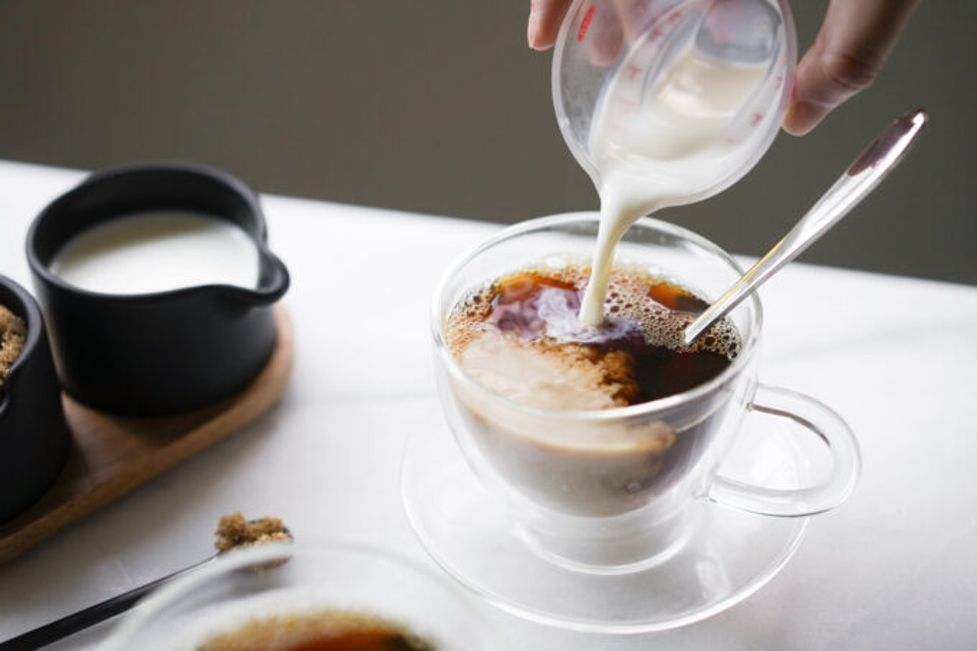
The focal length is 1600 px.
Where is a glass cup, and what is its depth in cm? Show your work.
Position in the image: (632, 446)
Edge pixels: (434, 319), (816, 512)
Size in the image = √((816 - 434)² + (512 - 319)²) = 428 px
True size ≈ 12.2 cm
Distance = focal length × true size / size in the image = 1600 × 12.2 / 428 = 45.6 cm
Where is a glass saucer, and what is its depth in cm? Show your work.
Position in the image: (591, 595)
Edge pixels: (415, 532), (795, 546)
Size in the image = √((795 - 415)² + (546 - 532)²) = 380 px
True size ≈ 10.9 cm
Distance = focal length × true size / size in the image = 1600 × 10.9 / 380 = 45.9 cm
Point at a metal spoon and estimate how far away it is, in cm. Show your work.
Position in the image: (821, 216)
Edge pixels: (686, 342), (924, 115)
Size in the image = √((924 - 686)² + (342 - 115)²) = 329 px
True size ≈ 8.9 cm
Distance = focal length × true size / size in the image = 1600 × 8.9 / 329 = 43.3 cm
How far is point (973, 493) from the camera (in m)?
0.483
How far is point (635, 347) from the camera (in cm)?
46.1
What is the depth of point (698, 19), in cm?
43.8
